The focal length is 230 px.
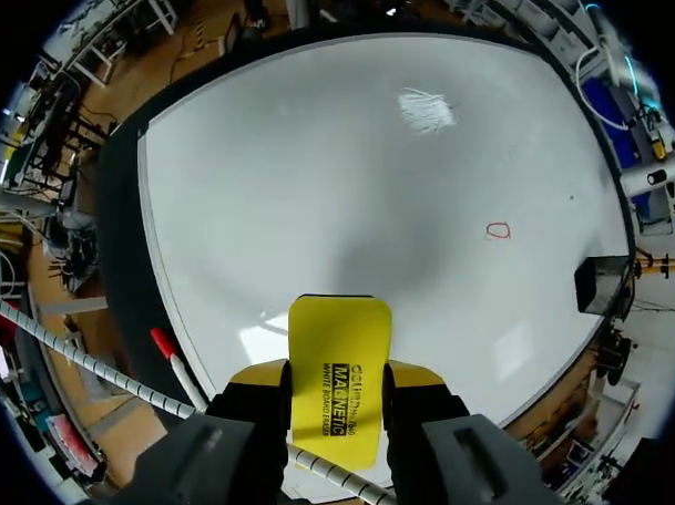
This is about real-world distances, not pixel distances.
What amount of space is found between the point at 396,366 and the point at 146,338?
0.282 m

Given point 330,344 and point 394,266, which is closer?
point 330,344

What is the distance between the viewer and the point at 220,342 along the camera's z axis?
7.74 inches

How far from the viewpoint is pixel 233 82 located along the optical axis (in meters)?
0.218

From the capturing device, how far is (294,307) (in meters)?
0.099

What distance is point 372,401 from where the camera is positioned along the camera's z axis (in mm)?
91

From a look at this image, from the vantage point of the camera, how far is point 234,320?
0.651ft

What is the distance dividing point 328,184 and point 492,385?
290 millimetres

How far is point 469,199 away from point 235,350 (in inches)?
10.97

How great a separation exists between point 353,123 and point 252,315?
0.212 m

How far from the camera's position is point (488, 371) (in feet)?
0.648

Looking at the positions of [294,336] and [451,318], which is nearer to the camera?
[294,336]

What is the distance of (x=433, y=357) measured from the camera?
19.8 centimetres

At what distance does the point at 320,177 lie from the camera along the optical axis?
209 millimetres

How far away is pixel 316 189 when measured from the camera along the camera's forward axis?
0.683 ft

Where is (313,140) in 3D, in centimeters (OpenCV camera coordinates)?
(-2.4, -11.2, 21.2)

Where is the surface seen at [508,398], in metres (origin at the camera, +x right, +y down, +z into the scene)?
(0.221, 0.184, 0.195)

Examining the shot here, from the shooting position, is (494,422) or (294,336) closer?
(294,336)

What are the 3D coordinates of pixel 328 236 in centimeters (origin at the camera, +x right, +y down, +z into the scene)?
(-0.8, -1.4, 20.5)

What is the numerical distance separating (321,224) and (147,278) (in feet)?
0.689

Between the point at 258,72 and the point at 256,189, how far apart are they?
17.1cm
